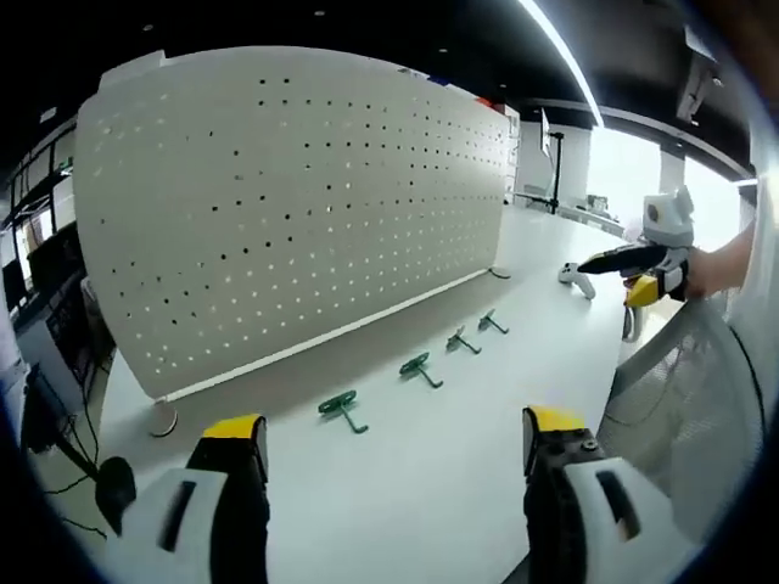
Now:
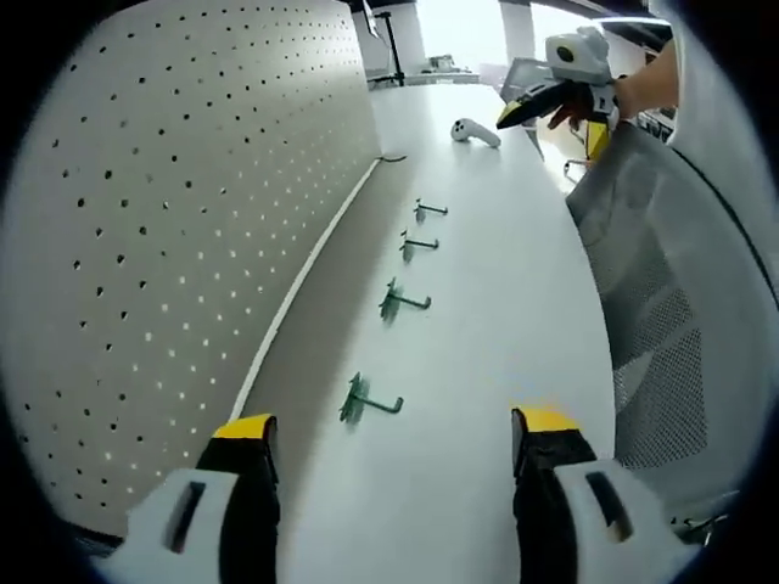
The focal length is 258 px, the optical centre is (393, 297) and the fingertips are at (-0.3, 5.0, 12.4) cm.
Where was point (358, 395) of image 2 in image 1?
[343, 407]
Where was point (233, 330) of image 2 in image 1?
[300, 314]
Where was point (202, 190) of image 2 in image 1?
[337, 218]
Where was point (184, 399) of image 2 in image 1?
[238, 324]
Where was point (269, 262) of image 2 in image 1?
[353, 293]
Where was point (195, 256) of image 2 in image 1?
[308, 253]
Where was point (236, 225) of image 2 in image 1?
[346, 254]
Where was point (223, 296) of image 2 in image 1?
[309, 289]
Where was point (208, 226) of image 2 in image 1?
[328, 242]
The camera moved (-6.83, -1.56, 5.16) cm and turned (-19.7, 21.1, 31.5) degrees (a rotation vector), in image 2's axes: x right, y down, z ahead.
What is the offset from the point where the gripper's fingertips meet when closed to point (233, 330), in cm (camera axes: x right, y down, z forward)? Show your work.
Match in image 1: (300, 314)
Lens distortion: too large to triangulate
Depth by eye ~ 20.5 cm
Right of the camera ~ -14.9 cm
Down from the camera ~ 3.1 cm
Offset = (right, down, depth) - fingertips = (-14.9, 3.1, 20.5) - (-0.3, 5.0, 12.4) = (-14.6, -1.9, 8.1) cm
Would the fingertips close on that exact spot? no
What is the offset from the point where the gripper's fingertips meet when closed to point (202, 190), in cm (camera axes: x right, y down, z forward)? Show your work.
Match in image 1: (337, 218)
Lens distortion: too large to triangulate
Depth by eye ~ 15.0 cm
Right of the camera ~ -15.1 cm
Down from the camera ~ -8.5 cm
Offset = (right, down, depth) - fingertips = (-15.1, -8.5, 15.0) - (-0.3, 5.0, 12.4) = (-14.8, -13.5, 2.6) cm
Would the fingertips close on that exact spot? no
